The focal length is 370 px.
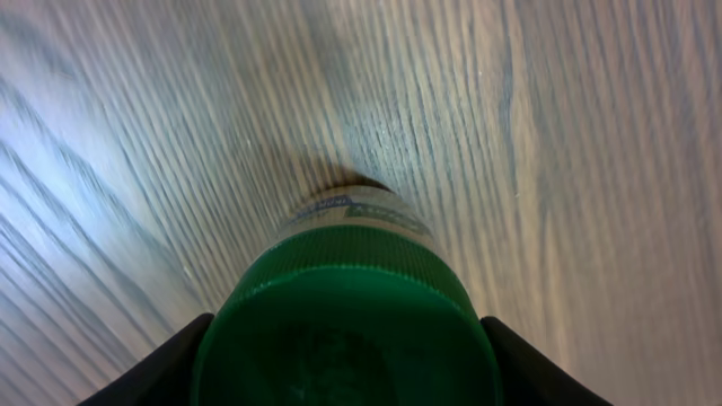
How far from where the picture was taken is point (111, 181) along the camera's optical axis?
0.138 m

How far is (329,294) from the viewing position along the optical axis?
0.069 meters

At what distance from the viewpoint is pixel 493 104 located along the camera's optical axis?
6.12 inches

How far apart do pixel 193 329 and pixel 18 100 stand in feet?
0.373

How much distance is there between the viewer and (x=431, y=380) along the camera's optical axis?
74mm

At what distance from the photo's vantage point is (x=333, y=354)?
0.237ft

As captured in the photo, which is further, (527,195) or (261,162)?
(527,195)

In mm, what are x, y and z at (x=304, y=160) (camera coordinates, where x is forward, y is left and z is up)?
(148, 22, 17)

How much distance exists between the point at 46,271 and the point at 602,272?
25.6cm

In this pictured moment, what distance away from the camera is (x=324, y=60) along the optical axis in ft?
0.457

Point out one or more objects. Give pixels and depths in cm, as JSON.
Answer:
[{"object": "green ribbed cap", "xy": [346, 305], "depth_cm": 7.0}]

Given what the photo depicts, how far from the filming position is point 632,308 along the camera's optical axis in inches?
7.93

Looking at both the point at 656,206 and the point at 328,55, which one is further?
the point at 656,206

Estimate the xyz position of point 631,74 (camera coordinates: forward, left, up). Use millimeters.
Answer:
(163, -123, 57)

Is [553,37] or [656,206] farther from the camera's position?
[656,206]

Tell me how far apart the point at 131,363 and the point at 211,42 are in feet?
0.459

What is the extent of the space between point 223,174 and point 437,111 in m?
0.090

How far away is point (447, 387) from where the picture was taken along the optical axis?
0.074m
